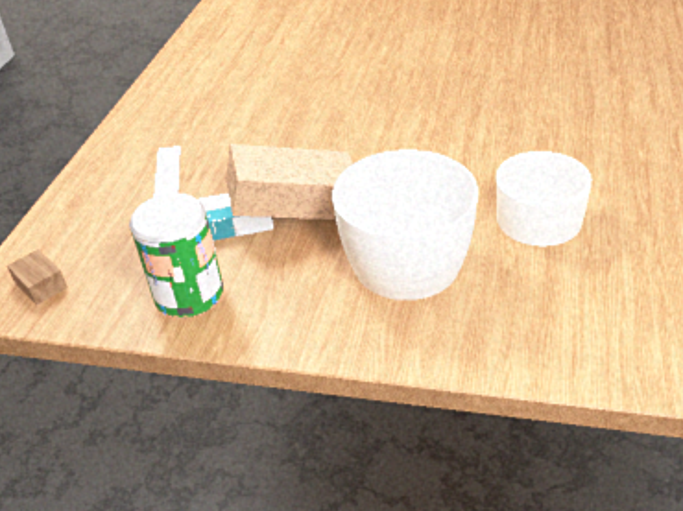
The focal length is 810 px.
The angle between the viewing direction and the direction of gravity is 49 degrees.
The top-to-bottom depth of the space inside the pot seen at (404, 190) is 93mm.
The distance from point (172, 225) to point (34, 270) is 199mm.
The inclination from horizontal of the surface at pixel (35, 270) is 1 degree.
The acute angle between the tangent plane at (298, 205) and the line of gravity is 0 degrees.
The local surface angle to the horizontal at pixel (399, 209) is 77 degrees.
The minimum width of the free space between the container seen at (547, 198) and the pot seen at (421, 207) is 46mm.
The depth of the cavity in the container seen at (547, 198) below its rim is 53mm.
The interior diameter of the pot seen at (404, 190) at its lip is 141mm.
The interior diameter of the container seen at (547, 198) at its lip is 94mm.
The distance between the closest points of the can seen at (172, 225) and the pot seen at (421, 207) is 126mm.
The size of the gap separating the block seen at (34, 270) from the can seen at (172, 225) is 102mm.
